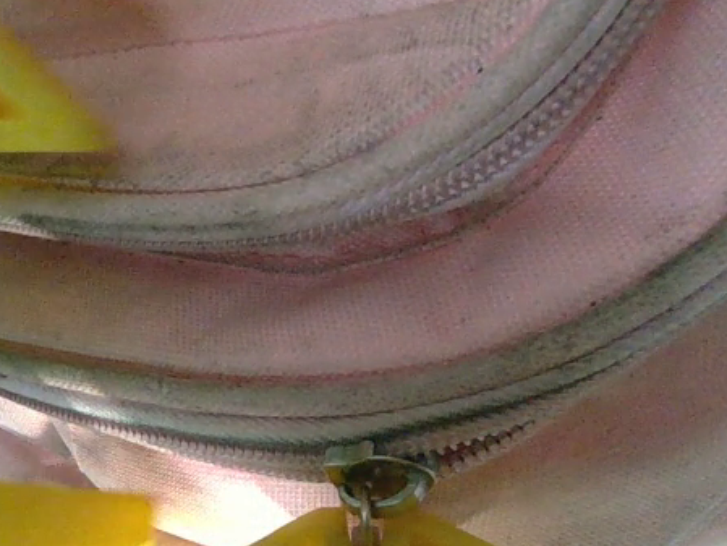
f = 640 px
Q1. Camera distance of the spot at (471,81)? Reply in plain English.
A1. Roughly 7.6 cm from the viewpoint.

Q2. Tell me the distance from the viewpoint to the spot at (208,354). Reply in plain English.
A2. Maybe 8.6 cm.

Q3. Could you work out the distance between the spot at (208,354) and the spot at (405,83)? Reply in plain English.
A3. Roughly 4.3 cm.

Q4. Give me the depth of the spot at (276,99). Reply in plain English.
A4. Somewhere near 8.6 cm.

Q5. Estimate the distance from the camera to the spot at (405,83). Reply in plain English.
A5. 8.0 cm or so.

